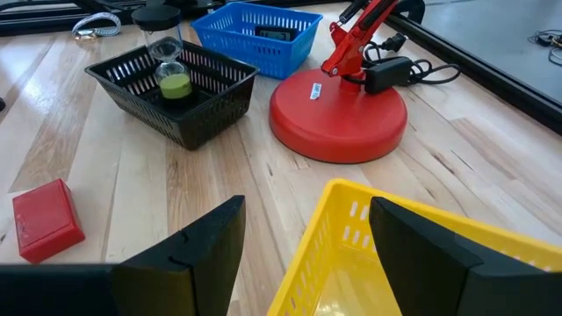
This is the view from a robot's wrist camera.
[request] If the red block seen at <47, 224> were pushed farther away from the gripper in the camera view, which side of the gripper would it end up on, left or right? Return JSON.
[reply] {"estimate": "left"}
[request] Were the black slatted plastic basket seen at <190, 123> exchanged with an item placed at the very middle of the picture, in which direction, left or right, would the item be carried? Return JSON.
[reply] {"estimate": "left"}
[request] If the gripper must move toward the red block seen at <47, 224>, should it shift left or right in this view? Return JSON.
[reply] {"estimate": "left"}
